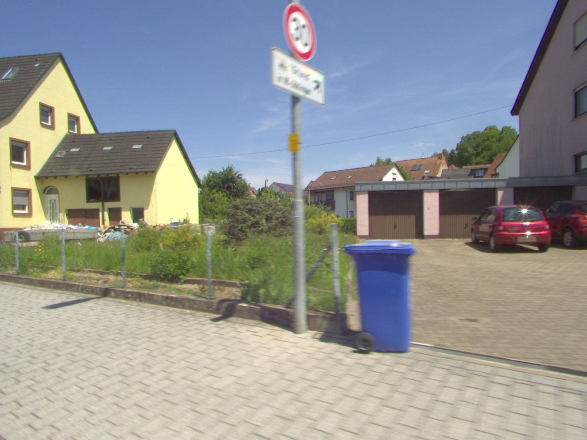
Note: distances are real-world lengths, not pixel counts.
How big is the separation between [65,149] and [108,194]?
494cm

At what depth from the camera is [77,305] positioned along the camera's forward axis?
6335mm

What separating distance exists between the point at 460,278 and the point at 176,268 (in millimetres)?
5992

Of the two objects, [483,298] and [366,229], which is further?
[366,229]

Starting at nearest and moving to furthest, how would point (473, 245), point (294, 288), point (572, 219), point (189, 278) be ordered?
point (294, 288), point (189, 278), point (572, 219), point (473, 245)

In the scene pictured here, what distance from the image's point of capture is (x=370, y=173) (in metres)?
57.7

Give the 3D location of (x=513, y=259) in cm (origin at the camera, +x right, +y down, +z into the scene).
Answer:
(603, 103, 1015)

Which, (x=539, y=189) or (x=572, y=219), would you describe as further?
(x=539, y=189)

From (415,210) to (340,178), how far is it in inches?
1742

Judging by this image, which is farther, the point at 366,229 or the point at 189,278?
the point at 366,229

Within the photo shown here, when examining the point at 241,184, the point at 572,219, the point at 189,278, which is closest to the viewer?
the point at 189,278

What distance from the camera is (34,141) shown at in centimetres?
2459

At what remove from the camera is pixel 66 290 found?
7.63 meters

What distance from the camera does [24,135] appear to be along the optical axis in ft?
78.2

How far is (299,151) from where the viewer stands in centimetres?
434

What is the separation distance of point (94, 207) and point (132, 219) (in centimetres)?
272

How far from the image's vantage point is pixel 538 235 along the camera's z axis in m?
11.0

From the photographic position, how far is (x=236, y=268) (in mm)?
7955

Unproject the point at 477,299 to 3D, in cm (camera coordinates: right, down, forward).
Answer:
(291, 120, 584)

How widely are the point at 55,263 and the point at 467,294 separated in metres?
11.2

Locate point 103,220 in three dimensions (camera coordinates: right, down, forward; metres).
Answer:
(-12.01, 0.04, 24.47)

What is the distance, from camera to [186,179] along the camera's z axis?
27.5 metres

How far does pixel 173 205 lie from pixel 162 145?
3.76 m
